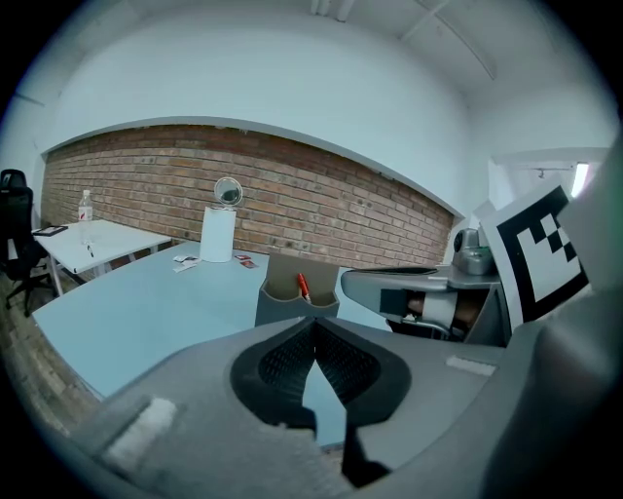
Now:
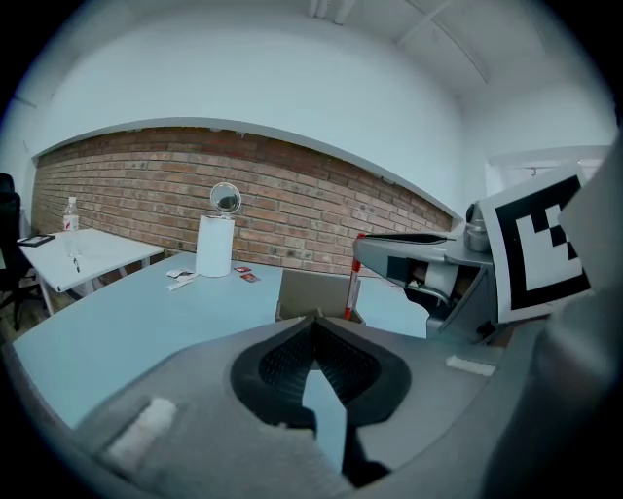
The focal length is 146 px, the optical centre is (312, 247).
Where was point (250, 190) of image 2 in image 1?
[252, 184]
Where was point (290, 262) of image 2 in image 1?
[288, 252]
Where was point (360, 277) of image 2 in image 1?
hidden
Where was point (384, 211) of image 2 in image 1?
[382, 206]
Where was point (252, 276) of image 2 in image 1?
[251, 263]
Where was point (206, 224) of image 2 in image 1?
[210, 215]
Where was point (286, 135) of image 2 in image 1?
[286, 132]
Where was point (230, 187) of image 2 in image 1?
[232, 181]
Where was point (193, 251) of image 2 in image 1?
[198, 240]
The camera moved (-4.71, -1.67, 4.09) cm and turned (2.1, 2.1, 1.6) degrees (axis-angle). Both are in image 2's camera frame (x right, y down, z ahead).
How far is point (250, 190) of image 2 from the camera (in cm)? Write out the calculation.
Same point in image 1: (252, 184)
Lens distortion: small
Corrected for the turn = (252, 184) rotated by (-2.1, -2.1, -1.6) degrees = (245, 191)
Disparity in x = 245 − 250 = -5 px, too small to triangulate
Depth ≈ 68.2 cm
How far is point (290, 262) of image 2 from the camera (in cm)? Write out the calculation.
Same point in image 1: (288, 252)
Lens distortion: small
Corrected for the turn = (288, 252) rotated by (-2.1, -2.1, -1.6) degrees = (283, 258)
Disparity in x = 283 − 290 = -7 px, too small to triangulate
Depth ≈ 79.1 cm
